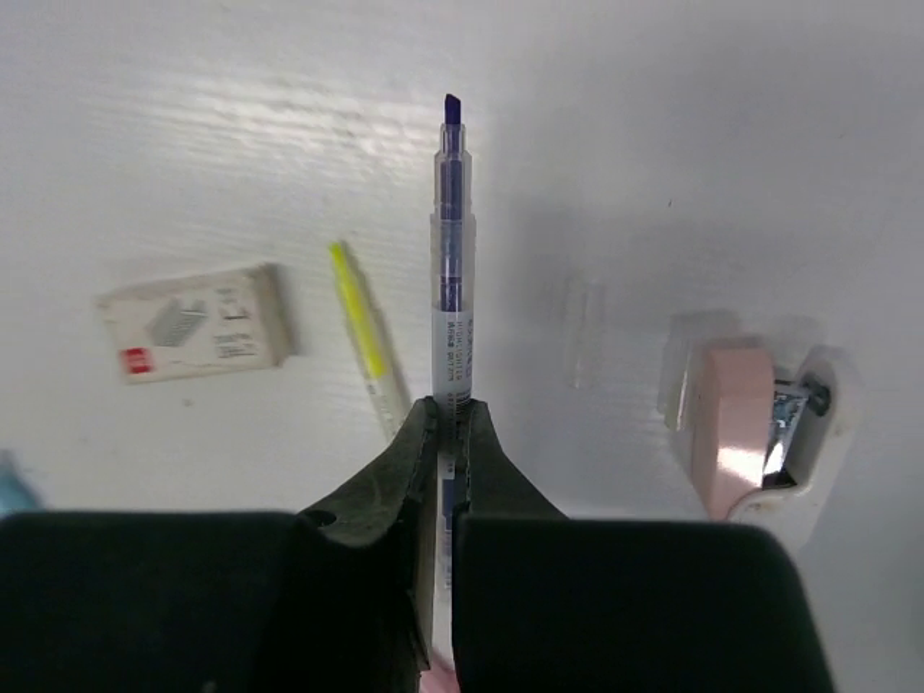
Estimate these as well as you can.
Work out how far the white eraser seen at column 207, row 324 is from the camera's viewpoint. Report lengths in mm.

About 177 mm

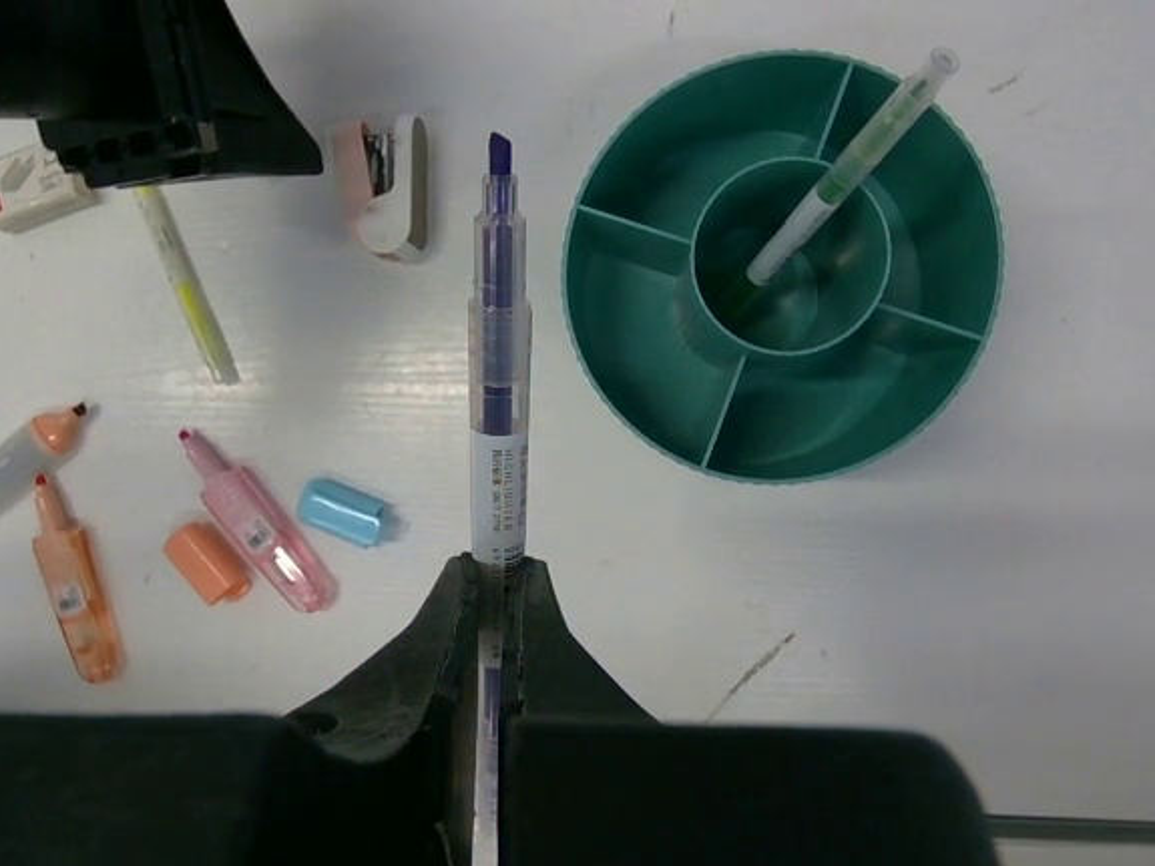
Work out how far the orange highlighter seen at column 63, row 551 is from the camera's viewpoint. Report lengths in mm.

About 408 mm

